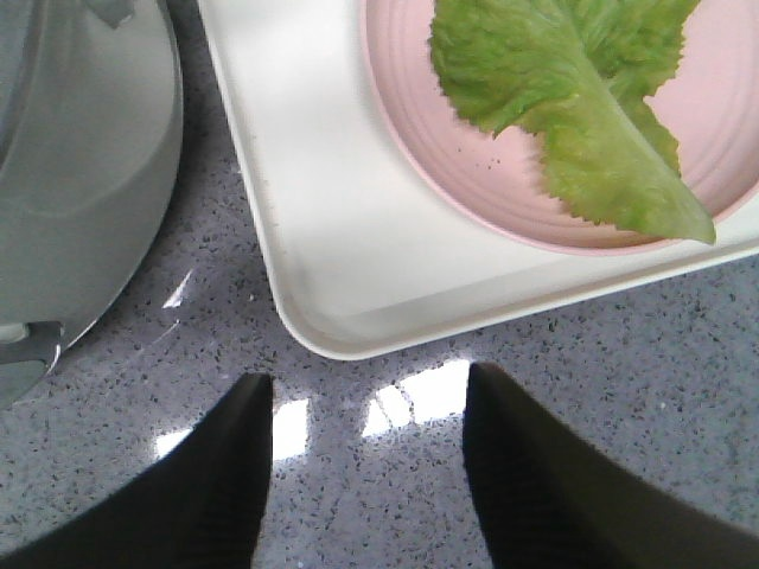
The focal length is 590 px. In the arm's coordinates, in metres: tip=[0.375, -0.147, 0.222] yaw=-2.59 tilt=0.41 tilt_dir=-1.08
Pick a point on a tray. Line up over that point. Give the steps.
Tray: at (381, 269)
Going straight down, the gripper lands at: (351, 336)
Offset right in the picture ≈ 0.013 m
Offset up in the picture ≈ 0.029 m
Picture right, in the arm's axes = (cos(yaw), sin(yaw)) = (cos(-2.59), sin(-2.59)) = (-0.852, -0.524)
Picture up, in the arm's axes = (-sin(yaw), cos(yaw)) = (0.524, -0.852)
Move = offset right * picture right + offset up * picture up = 0.013 * (-0.852, -0.524) + 0.029 * (0.524, -0.852) = (0.004, -0.032) m
Goal = tip + move = (0.375, -0.147) + (0.004, -0.032) = (0.379, -0.179) m
Distance to move = sqrt(0.004^2 + (-0.032)^2) = 0.032 m
Lined up already (within 0.02 m)? 0.032 >= 0.02, so no
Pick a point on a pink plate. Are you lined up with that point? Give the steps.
Pink plate: at (489, 177)
Going straight down, the gripper lands at: (351, 336)
Offset right in the picture ≈ 0.063 m
Offset up in the picture ≈ 0.073 m
Picture right, in the arm's axes = (cos(yaw), sin(yaw)) = (cos(-2.59), sin(-2.59)) = (-0.852, -0.524)
Picture up, in the arm's axes = (-sin(yaw), cos(yaw)) = (0.524, -0.852)
Move = offset right * picture right + offset up * picture up = 0.063 * (-0.852, -0.524) + 0.073 * (0.524, -0.852) = (-0.015, -0.095) m
Goal = tip + move = (0.375, -0.147) + (-0.015, -0.095) = (0.360, -0.242) m
Distance to move = sqrt((-0.015)^2 + (-0.095)^2) = 0.096 m
Lined up (within 0.02 m)? 0.096 >= 0.02, so no
